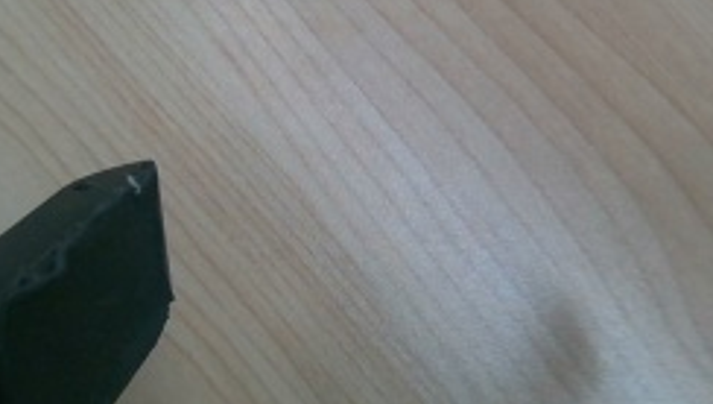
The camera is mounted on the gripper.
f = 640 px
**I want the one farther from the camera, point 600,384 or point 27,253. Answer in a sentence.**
Measured from the camera, the farther of point 600,384 and point 27,253 is point 600,384.

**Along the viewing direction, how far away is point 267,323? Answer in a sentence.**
Seen from the camera, point 267,323 lies at a depth of 13.1 centimeters.

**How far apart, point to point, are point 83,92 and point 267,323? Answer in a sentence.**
Between point 83,92 and point 267,323, the distance is 6.7 centimeters.

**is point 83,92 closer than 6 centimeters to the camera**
no

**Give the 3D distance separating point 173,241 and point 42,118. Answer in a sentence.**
The actual distance between point 173,241 and point 42,118 is close to 4.2 centimeters.

